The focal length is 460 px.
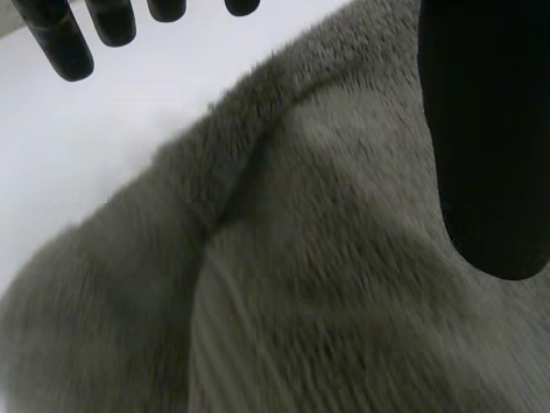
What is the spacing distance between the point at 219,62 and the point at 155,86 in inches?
1.88

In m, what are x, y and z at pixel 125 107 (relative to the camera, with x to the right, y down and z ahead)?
(-0.102, -0.067, 0.303)

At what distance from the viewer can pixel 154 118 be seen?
28.3 centimetres

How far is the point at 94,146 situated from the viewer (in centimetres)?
28.0

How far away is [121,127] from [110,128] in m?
0.010

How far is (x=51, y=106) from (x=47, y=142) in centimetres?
5.3

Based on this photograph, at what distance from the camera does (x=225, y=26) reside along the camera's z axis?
35.4cm

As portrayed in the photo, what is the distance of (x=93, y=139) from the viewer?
0.938ft

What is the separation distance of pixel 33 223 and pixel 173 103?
0.364 ft

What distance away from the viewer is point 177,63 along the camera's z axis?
1.079ft

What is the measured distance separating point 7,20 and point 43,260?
43.1 centimetres

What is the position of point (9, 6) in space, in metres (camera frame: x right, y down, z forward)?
(-0.304, -0.229, 0.500)

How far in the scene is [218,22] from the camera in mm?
363

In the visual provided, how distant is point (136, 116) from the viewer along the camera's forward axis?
0.956 feet

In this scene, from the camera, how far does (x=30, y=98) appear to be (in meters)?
0.360

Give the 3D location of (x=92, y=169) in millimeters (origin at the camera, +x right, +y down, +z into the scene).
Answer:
(-106, -21, 262)

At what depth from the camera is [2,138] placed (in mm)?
324

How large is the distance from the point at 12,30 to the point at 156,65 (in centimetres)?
30.3
